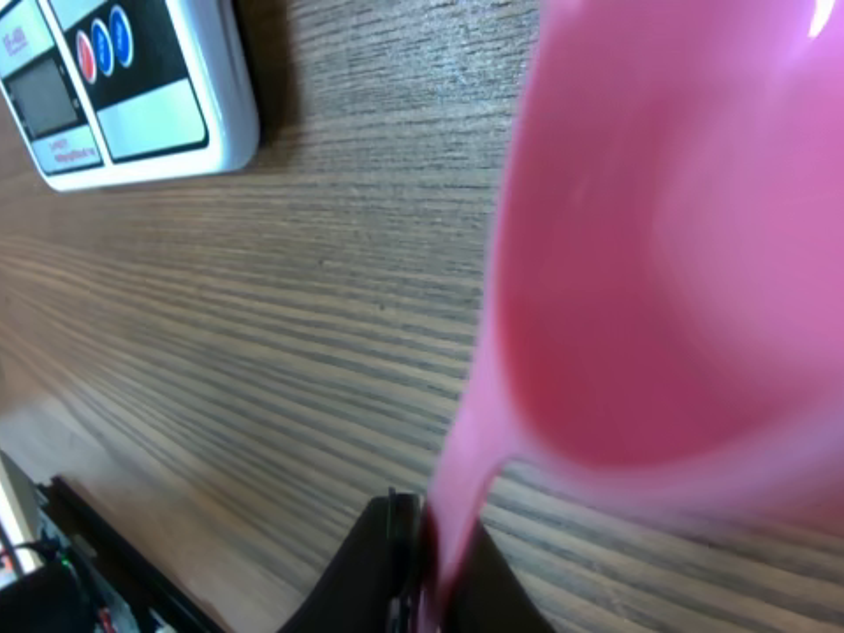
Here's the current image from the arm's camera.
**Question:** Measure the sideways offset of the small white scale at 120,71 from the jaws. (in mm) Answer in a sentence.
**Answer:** To be in line with the small white scale at 120,71, the fingertips should slide 85 mm left.

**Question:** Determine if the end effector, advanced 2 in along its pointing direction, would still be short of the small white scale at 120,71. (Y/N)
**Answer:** Y.

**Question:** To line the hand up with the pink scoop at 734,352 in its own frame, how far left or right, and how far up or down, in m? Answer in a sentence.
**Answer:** In gripper coordinates, pointing the fingers straight at the pink scoop at 734,352 calls for a shift of 0.050 m right and 0.028 m up.

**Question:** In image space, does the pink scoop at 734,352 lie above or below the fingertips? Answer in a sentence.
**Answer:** The pink scoop at 734,352 appears above the fingertips in the picture.

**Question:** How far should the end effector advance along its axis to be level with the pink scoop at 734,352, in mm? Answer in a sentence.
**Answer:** Measured along the approach axis, the fingertips are short of the pink scoop at 734,352 by 8 mm.

